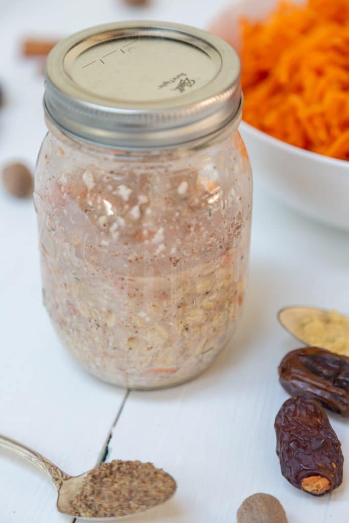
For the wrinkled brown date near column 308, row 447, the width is 2.3 centimeters.
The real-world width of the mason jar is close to 8.0 centimeters.
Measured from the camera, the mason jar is 39.2 centimeters away.
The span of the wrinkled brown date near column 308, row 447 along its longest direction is 3.8 centimeters.
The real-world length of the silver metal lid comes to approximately 7.0 centimeters.
